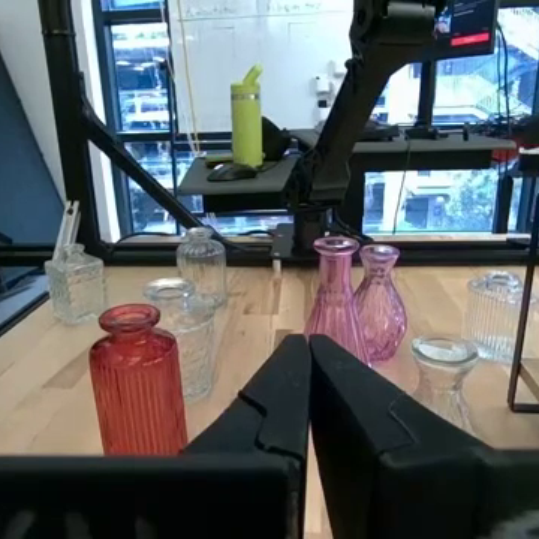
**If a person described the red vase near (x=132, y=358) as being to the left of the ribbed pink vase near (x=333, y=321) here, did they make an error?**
no

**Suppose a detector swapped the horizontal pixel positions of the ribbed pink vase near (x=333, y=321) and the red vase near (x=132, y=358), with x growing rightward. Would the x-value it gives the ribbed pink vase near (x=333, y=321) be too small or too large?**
too small

